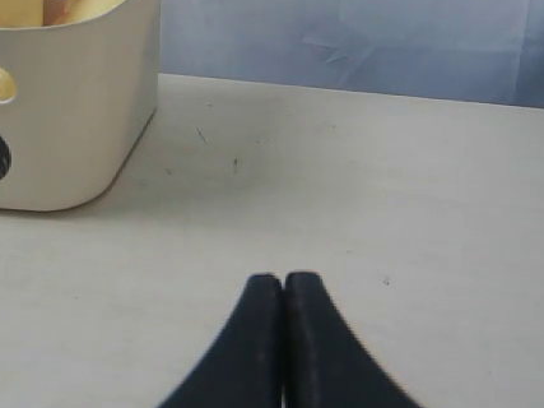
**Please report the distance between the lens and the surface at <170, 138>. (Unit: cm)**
About 57.7 cm.

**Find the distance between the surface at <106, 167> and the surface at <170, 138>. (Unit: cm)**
About 10.3 cm.

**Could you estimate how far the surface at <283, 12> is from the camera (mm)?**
About 756 mm.

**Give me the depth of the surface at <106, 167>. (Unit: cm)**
About 48.5 cm.

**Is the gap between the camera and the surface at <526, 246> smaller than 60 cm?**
Yes.

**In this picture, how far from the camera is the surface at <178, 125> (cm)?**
About 59.9 cm.

